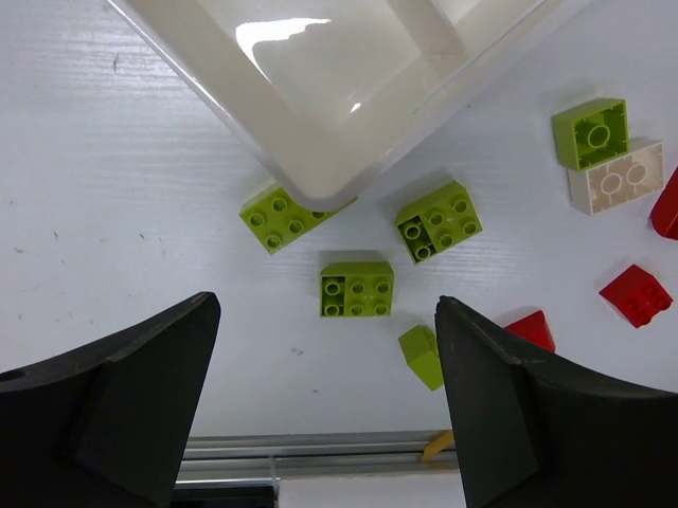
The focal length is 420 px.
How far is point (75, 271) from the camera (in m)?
0.264
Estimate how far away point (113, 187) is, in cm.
24.5
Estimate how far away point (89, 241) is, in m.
0.256
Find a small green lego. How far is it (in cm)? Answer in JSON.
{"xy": [589, 131], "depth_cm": 23.5}
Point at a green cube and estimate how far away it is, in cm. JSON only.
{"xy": [417, 343], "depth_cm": 28.9}
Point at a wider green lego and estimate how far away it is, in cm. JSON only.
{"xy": [439, 221], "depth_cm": 25.0}
